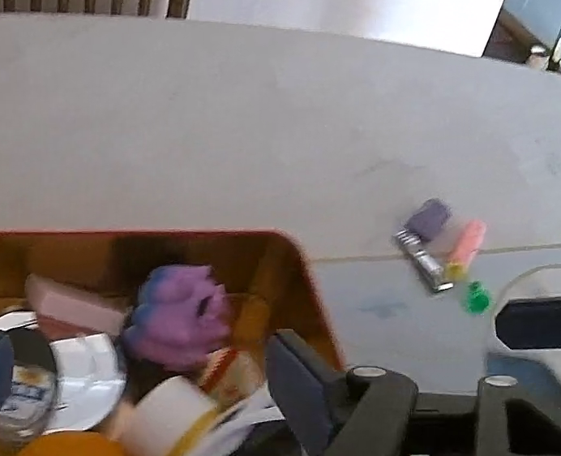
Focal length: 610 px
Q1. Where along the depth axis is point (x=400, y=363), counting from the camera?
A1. 35.3 centimetres

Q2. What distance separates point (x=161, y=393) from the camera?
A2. 24.2 centimetres

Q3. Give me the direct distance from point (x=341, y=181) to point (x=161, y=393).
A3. 25.7 centimetres

